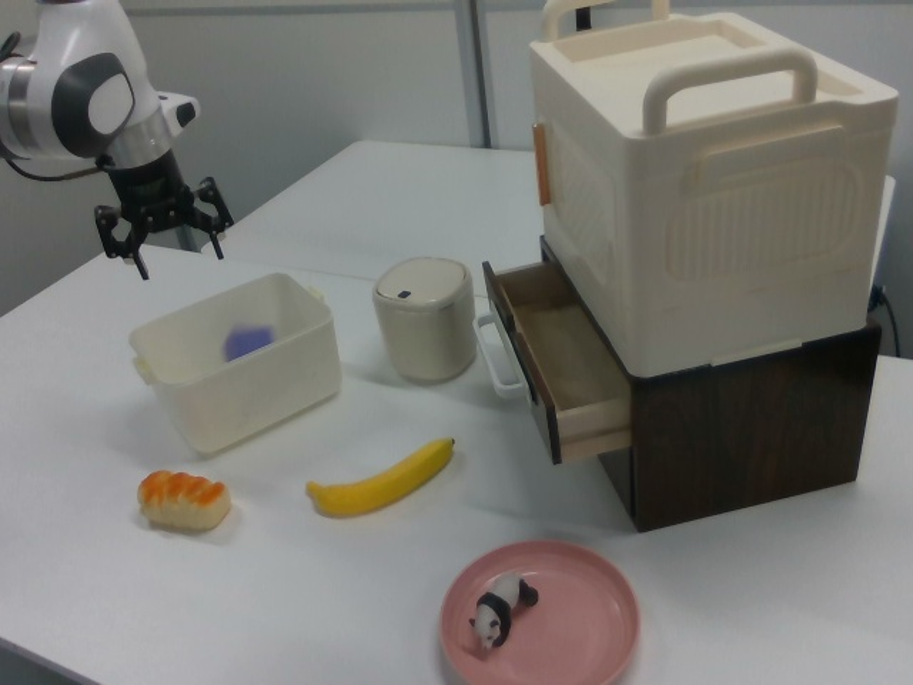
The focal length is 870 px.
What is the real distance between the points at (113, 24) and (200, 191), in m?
0.223
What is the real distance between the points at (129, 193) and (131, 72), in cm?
14.3
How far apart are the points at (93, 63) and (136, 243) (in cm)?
25.5
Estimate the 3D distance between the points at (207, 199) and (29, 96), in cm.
26.0
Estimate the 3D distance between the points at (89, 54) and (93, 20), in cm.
3.5
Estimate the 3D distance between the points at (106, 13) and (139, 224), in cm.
25.6
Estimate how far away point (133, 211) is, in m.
1.010
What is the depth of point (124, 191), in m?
0.973
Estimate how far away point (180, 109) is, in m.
0.976
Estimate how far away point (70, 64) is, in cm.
80.9
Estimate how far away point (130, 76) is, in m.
0.885
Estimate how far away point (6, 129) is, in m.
0.810
